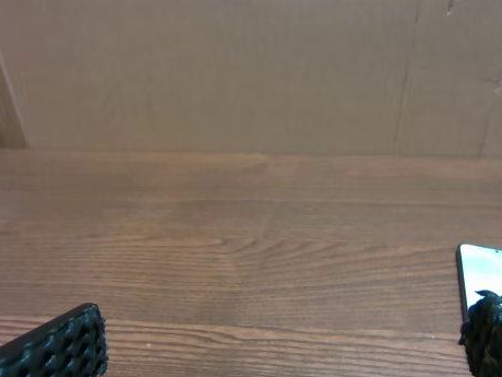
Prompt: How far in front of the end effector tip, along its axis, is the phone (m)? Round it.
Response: 0.21 meters.

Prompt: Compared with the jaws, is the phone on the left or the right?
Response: Right.

